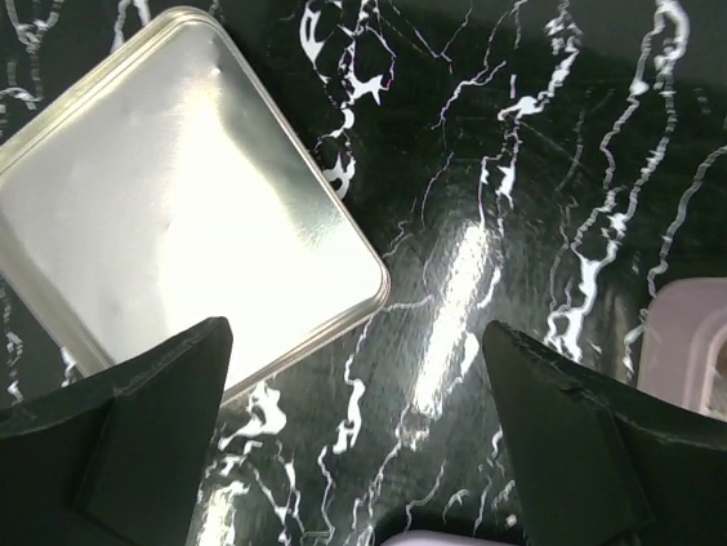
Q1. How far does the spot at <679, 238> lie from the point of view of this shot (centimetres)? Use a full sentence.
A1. From the lens, the spot at <679, 238> is about 27.2 centimetres away.

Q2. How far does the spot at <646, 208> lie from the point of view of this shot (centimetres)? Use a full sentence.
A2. From the lens, the spot at <646, 208> is about 26.8 centimetres away.

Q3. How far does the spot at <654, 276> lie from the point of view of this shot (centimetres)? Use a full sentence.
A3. From the lens, the spot at <654, 276> is about 27.8 centimetres away.

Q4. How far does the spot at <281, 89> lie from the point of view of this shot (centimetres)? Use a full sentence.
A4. From the lens, the spot at <281, 89> is about 26.3 centimetres away.

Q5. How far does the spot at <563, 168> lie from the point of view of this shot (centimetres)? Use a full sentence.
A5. From the lens, the spot at <563, 168> is about 26.6 centimetres away.

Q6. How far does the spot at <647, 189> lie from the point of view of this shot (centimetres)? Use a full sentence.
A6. From the lens, the spot at <647, 189> is about 26.6 centimetres away.

